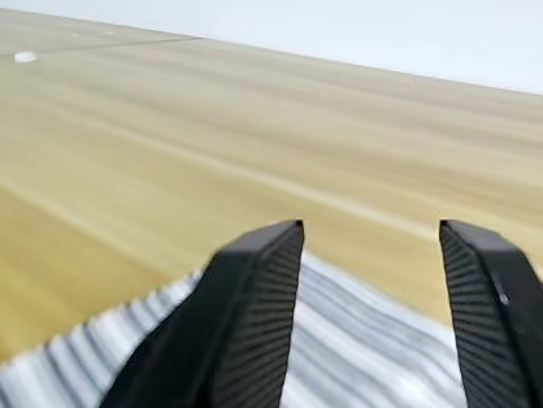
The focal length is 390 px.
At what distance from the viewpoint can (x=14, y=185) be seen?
343 millimetres

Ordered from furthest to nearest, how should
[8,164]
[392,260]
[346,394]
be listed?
[8,164] > [392,260] > [346,394]

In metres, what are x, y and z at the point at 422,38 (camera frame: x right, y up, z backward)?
(0.228, 0.251, -0.568)

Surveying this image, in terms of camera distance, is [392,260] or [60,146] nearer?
[392,260]

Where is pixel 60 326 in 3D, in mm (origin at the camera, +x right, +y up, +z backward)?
(-105, -62, -220)

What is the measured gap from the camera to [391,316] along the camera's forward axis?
20.7 centimetres

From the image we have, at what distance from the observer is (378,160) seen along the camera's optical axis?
14.62 inches

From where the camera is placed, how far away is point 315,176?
1.151 ft

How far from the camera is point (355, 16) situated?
1.998 feet

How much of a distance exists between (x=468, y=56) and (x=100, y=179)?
0.508 meters

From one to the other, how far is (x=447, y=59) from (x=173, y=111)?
0.401 meters

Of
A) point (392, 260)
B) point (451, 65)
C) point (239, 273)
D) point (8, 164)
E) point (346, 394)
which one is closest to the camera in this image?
point (239, 273)

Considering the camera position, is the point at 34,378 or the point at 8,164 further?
the point at 8,164

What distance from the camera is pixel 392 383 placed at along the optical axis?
175 mm

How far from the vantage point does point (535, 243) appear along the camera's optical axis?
262mm

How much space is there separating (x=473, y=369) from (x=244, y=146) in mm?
352

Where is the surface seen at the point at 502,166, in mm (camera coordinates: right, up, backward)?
(223, 36, -354)

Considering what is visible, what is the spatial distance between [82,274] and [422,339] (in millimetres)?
198

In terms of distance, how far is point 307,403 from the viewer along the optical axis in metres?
0.174

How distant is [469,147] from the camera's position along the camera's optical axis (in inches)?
15.38

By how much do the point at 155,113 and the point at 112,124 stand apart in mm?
48

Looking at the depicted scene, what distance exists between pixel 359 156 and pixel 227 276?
1.078ft
